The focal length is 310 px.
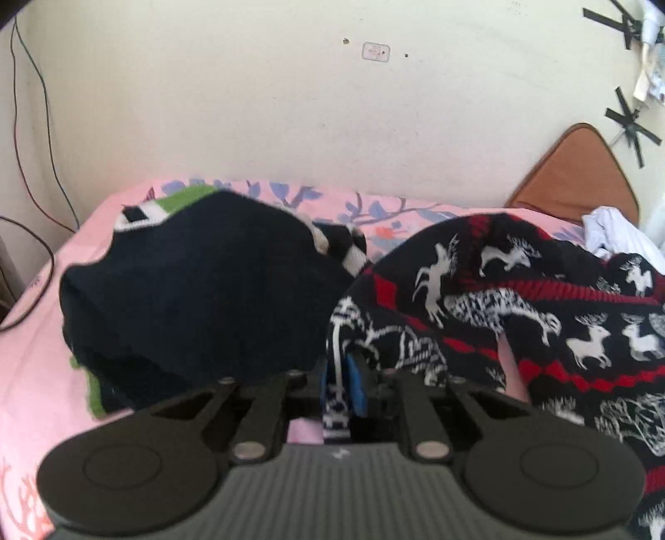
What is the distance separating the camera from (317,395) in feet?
0.318

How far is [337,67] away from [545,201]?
1.254ft

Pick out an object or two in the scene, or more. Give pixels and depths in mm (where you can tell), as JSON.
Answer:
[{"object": "pink bed sheet", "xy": [33, 353]}, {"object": "brown cushion", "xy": [578, 175], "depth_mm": 378}, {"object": "dark navy garment", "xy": [200, 291]}, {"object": "black knitted sweater", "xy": [520, 308]}, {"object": "white cloth", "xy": [615, 233]}]

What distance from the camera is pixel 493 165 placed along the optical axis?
1.310 feet

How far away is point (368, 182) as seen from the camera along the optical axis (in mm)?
423

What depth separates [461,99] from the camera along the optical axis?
334mm

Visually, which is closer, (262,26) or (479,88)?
(262,26)

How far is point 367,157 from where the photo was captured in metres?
0.398

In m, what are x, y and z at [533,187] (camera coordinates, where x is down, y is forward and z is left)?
(-0.157, 0.404, -0.309)

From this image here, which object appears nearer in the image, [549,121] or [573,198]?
[549,121]

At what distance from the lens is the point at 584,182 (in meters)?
0.385

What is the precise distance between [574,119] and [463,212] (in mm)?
262

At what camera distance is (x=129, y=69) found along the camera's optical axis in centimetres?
26.3

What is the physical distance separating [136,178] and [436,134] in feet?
1.492

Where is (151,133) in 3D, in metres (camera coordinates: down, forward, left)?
(-0.218, 0.341, 0.270)

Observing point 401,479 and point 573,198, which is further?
point 573,198

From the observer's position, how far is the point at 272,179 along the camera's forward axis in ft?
1.364

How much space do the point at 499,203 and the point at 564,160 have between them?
5.58 inches
